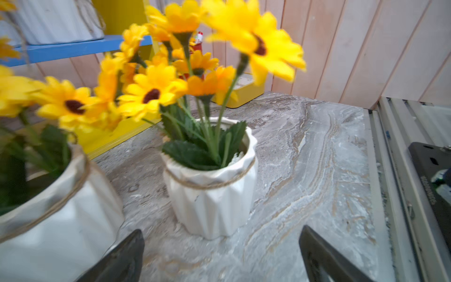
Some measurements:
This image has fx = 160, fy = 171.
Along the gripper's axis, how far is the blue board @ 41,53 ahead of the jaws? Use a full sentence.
The axial distance from the jaws to the blue board is 136 mm.
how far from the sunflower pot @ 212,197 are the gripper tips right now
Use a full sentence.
The gap between the jaw tips and the sunflower pot @ 212,197 is about 30 mm.
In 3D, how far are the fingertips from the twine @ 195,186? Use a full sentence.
The twine @ 195,186 is located 38 mm from the end effector's fingertips.
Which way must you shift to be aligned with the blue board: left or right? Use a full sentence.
From the hand's current position, the blue board is to the left.
